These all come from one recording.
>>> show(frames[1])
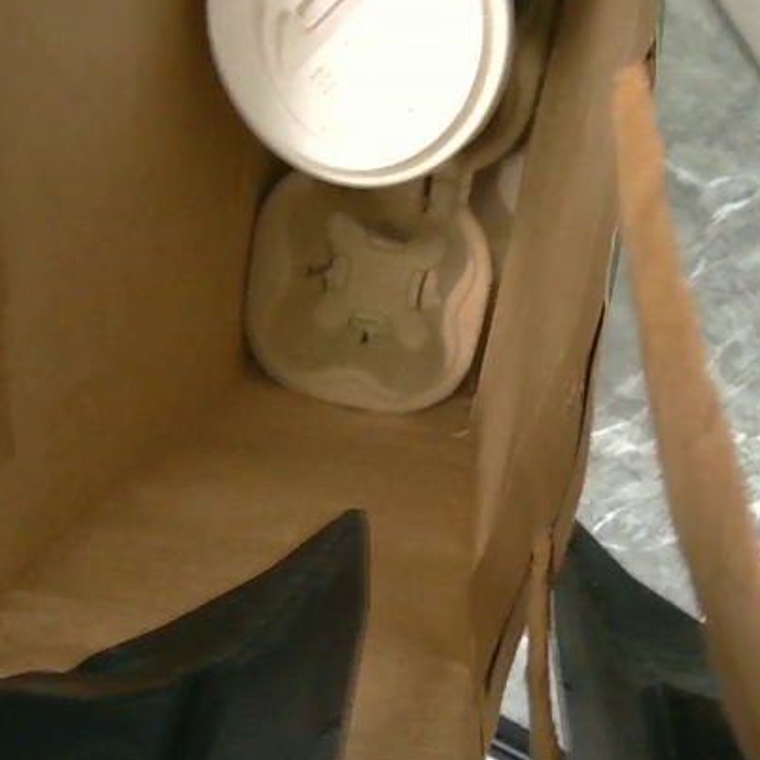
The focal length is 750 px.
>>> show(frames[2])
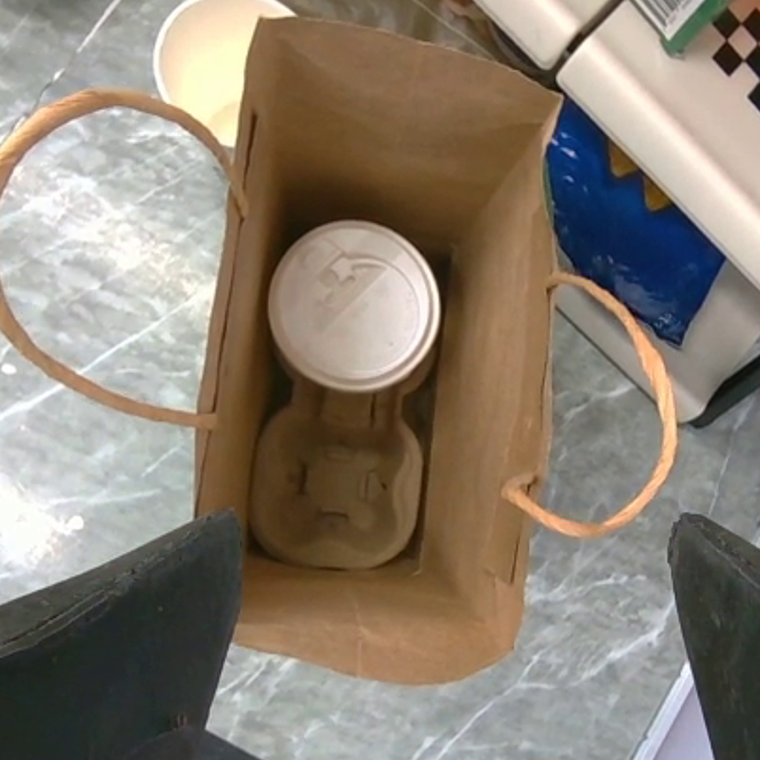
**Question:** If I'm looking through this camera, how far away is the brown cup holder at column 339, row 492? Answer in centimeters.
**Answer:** ~49.7 centimetres.

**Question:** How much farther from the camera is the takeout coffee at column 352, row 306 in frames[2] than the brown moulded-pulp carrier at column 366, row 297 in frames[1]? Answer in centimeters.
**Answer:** 8.7 centimetres.

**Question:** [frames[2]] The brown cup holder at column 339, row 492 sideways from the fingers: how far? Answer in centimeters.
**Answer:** Left by 9.2 centimetres.

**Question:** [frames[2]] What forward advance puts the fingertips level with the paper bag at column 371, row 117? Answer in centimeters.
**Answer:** ~22.2 centimetres.

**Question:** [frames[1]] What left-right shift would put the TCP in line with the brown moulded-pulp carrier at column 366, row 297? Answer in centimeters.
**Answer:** Left by 4.3 centimetres.

